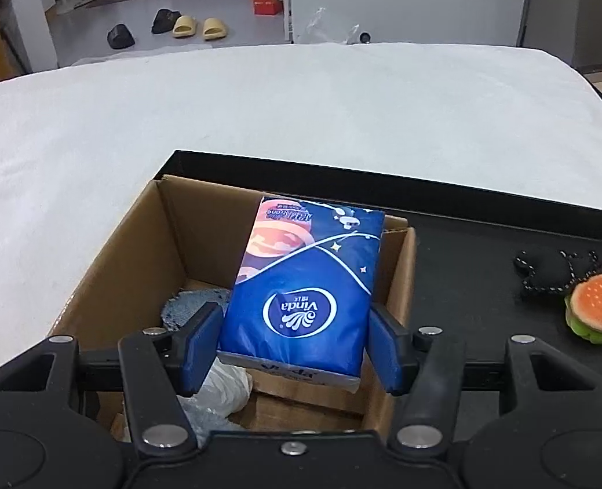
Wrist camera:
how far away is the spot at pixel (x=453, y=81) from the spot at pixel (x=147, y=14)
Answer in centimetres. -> Roughly 212 centimetres
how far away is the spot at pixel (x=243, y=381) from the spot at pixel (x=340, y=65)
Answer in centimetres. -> Roughly 45 centimetres
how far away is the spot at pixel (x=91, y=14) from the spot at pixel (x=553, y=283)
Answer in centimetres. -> Roughly 284 centimetres
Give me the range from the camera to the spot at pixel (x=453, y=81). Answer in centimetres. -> Roughly 51 centimetres
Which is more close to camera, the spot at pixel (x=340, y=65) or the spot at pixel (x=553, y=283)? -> The spot at pixel (x=553, y=283)
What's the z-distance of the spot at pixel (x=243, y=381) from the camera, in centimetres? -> Roughly 23 centimetres
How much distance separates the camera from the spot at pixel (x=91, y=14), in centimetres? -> Roughly 219 centimetres
